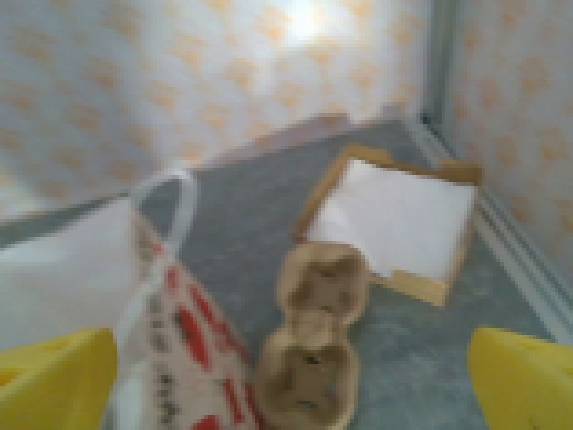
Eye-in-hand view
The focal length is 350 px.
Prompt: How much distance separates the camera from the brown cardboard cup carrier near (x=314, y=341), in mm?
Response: ~388 millimetres

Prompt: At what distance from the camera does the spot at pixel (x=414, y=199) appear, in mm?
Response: ~522 millimetres

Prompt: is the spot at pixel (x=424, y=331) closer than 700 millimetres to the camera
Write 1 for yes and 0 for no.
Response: 1

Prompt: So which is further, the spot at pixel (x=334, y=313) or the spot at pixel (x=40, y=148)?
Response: the spot at pixel (x=40, y=148)

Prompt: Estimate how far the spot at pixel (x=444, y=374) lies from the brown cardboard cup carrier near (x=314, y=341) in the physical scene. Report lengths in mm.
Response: ~146 millimetres

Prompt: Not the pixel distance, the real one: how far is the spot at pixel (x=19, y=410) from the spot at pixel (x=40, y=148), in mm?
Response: ~715 millimetres

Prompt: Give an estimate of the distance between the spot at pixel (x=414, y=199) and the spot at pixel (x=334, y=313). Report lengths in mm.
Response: ~221 millimetres

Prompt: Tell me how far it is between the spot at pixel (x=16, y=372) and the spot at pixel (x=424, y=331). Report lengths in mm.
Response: ~422 millimetres

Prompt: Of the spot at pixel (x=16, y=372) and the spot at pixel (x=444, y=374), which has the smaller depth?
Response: the spot at pixel (x=16, y=372)

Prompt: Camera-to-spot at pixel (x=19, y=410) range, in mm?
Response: ~62 millimetres

